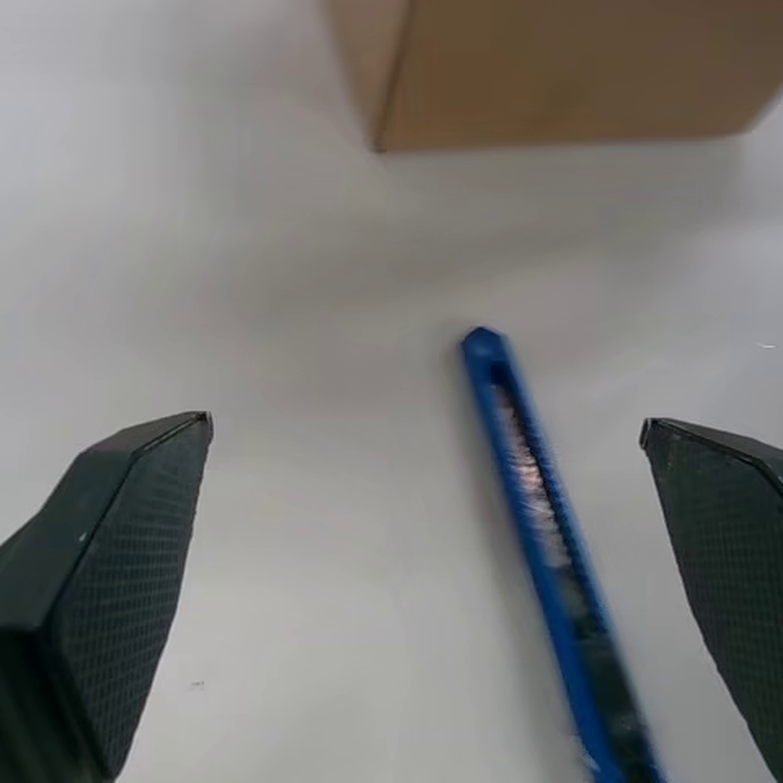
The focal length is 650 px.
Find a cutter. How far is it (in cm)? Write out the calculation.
Pixel: (542, 522)
Edges: (527, 570), (584, 550)
Size in the image = sqrt((584 - 527)**2 + (570 - 550)**2) = 60 px
Physical size ~ 1.4 cm
Depth = focal length * physical size / size in the image = 650 * 1.4 / 60 = 15.2 cm
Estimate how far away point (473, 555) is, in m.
0.14
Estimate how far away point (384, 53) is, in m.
0.17
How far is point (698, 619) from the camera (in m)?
0.09
